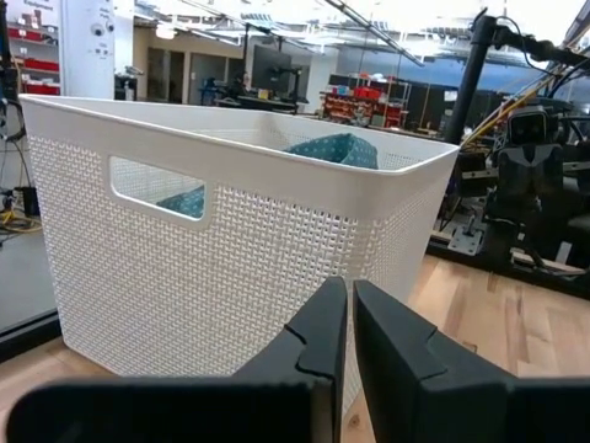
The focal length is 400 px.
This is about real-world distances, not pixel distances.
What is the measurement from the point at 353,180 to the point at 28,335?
0.333 m

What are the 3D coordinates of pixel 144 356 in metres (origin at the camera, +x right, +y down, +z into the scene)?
(-0.112, 0.100, 0.300)

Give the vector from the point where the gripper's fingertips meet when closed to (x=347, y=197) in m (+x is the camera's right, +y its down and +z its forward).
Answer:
(0.011, -0.032, 0.085)

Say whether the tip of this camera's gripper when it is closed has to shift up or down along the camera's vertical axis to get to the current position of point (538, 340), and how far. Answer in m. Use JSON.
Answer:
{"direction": "down", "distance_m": 0.119}

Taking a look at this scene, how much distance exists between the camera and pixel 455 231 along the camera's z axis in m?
0.704

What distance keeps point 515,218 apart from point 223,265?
0.567 metres

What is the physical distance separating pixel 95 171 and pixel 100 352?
151mm

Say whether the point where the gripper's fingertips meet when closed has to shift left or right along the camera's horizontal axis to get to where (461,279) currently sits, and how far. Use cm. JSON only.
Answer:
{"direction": "right", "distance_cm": 23.4}

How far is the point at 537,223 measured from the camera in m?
0.640

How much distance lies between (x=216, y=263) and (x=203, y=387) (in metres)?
0.213

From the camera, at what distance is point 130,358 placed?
1.013 ft

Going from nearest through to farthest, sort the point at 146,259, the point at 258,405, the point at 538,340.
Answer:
the point at 258,405 < the point at 146,259 < the point at 538,340

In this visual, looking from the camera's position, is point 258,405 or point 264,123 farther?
point 264,123

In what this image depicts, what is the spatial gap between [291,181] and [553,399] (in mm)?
176

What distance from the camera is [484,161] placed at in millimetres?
654

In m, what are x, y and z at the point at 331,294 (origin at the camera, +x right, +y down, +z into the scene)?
(0.009, 0.018, 0.095)

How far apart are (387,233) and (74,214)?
224mm

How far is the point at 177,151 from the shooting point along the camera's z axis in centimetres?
23.3

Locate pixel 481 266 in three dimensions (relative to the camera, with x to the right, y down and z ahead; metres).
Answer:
(0.300, 0.072, 0.624)

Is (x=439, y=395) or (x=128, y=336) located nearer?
(x=439, y=395)

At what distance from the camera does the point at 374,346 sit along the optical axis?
3.25 inches

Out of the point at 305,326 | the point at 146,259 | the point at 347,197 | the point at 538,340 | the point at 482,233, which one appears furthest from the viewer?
the point at 482,233

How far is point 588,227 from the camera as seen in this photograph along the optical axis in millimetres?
753

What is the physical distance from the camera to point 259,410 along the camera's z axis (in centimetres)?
3.5

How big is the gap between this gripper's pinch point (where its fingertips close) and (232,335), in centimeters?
16.3

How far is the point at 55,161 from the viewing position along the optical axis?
27.9 cm
